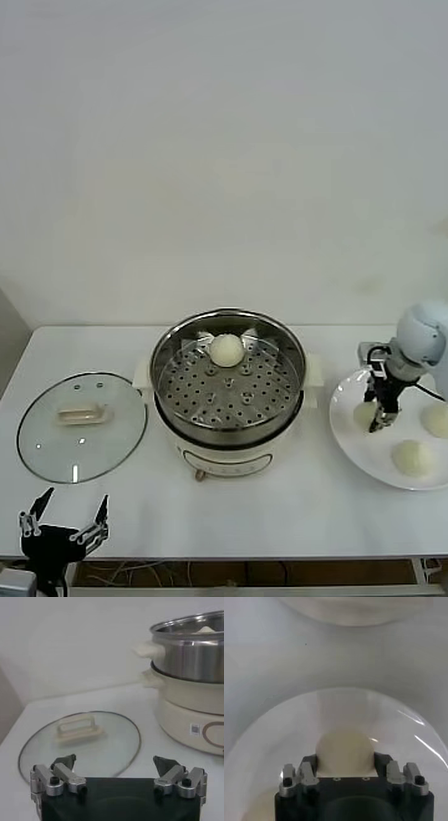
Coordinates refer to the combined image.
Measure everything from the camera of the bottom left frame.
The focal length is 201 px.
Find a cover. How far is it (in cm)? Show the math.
Location: (80, 743)
Endpoints: (21, 749), (141, 741)
Span in the image = √((141 - 21)² + (749 - 741)²) = 120 px
Actual span ≈ 28.1 cm
Depth = focal length × actual span / span in the image = 201 × 28.1 / 120 = 47.1 cm
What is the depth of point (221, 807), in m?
0.287
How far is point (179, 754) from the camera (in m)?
0.387
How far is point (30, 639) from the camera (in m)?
0.649
